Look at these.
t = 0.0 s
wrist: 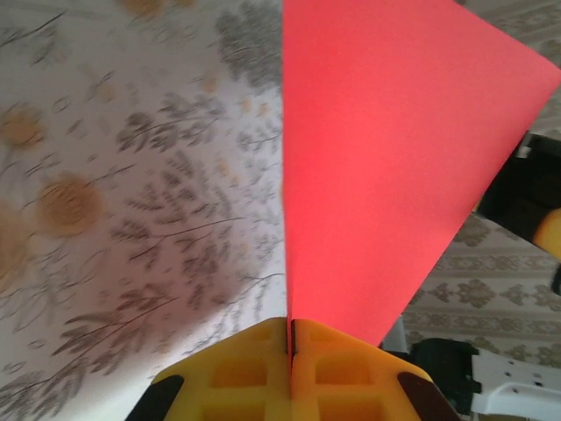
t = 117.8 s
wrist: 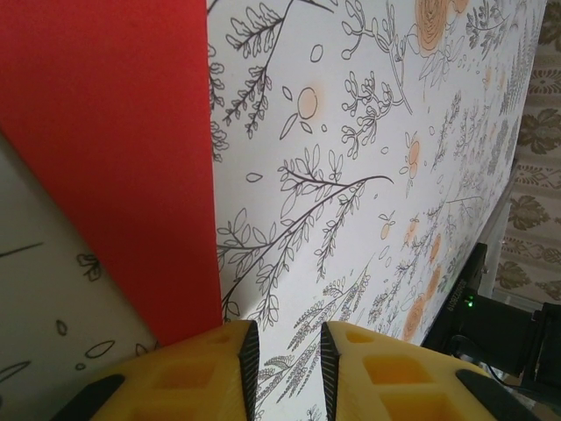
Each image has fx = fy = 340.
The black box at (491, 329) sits 317 mm from the camera.
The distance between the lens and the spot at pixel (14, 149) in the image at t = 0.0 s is 143 mm.
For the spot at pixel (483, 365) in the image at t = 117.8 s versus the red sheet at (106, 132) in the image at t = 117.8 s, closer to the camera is the red sheet at (106, 132) in the image at t = 117.8 s.
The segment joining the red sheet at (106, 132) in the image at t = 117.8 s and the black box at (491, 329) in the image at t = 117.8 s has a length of 366 mm.
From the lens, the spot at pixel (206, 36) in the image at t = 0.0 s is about 259 mm away.
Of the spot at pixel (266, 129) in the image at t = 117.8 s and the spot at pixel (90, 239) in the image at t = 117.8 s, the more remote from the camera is the spot at pixel (266, 129) in the image at t = 117.8 s.
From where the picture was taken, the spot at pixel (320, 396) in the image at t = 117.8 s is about 153 mm away.
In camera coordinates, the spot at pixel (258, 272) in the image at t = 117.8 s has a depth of 98 mm.
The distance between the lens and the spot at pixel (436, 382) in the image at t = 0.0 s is 414 mm.
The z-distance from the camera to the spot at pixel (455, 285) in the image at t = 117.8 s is 350 mm.
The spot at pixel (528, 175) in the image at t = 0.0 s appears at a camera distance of 216 mm.
